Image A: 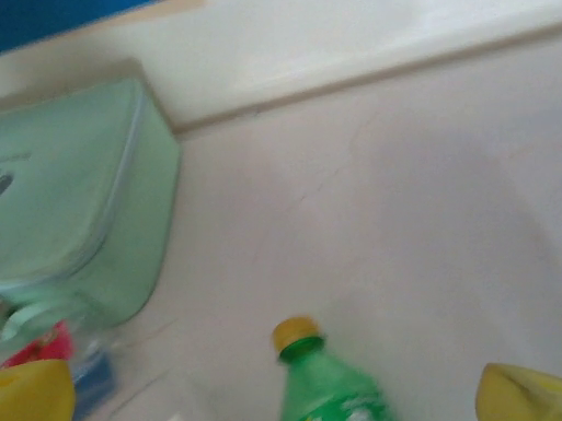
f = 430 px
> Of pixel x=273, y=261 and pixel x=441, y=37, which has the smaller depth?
pixel x=273, y=261
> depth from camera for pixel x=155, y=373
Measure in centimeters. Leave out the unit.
31.1
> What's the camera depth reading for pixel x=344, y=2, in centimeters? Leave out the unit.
41.4
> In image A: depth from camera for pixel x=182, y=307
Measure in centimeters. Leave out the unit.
34.1
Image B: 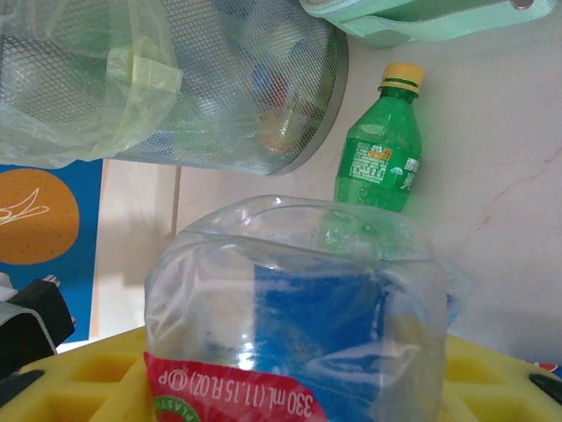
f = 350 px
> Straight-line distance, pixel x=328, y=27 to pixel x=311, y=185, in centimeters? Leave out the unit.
15.9
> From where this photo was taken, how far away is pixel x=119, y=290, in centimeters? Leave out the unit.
67.0
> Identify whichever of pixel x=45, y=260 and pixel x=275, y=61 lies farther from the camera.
pixel x=45, y=260
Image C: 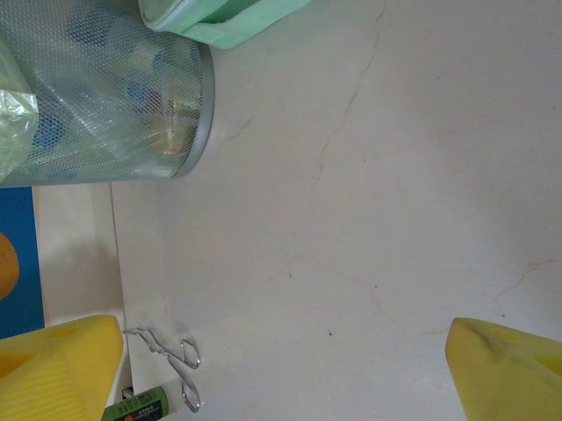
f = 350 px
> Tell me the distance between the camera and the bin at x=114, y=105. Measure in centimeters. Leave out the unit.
32.8
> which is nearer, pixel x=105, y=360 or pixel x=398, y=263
pixel x=105, y=360
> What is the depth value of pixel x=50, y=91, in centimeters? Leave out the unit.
28.7
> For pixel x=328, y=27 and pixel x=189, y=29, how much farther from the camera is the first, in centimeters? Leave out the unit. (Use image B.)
9.5
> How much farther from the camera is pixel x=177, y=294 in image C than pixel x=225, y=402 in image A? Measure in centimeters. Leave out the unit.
22.7
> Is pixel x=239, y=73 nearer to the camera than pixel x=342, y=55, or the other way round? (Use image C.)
pixel x=342, y=55
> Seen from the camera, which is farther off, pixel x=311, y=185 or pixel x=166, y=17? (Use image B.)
pixel x=311, y=185
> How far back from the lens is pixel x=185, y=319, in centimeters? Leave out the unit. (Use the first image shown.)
33.3
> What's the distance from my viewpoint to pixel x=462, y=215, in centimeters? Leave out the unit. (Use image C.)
21.4
